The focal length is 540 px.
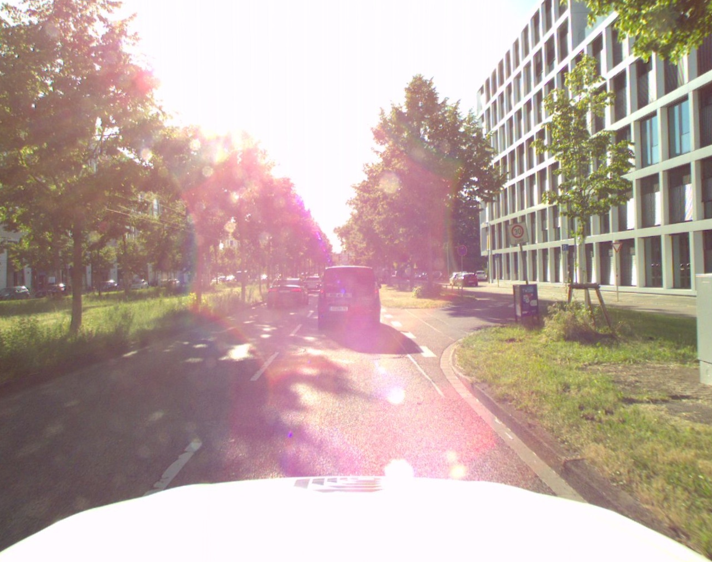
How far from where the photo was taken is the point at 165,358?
991 cm

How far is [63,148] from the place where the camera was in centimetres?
946

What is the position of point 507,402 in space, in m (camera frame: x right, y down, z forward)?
(1.60, 1.29, 5.91)

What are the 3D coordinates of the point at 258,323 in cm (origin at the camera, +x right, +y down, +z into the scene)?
(-308, 131, 1668)

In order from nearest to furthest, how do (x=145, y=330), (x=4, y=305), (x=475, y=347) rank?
(x=475, y=347) < (x=145, y=330) < (x=4, y=305)

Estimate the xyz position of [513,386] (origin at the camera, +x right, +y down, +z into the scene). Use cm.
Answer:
(184, 123, 654)

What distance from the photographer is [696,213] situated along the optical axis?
2733 centimetres

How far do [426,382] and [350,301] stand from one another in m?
6.71

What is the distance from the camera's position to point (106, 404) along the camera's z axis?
250 inches

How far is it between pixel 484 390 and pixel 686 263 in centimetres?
2690

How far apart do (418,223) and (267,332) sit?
65.6 ft

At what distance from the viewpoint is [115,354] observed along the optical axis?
401 inches

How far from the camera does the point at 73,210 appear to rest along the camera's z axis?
9.58 metres

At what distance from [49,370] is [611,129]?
432 inches

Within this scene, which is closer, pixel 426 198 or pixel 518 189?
pixel 426 198

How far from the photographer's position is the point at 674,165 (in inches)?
1143

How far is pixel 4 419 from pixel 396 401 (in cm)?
438

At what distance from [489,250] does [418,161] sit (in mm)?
38963

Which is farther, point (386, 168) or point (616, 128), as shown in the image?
point (386, 168)

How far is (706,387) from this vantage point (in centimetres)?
668

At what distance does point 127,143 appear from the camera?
11049 mm

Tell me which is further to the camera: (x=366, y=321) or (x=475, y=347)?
(x=366, y=321)

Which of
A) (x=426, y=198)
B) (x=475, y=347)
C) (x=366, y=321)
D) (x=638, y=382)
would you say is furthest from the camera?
(x=426, y=198)
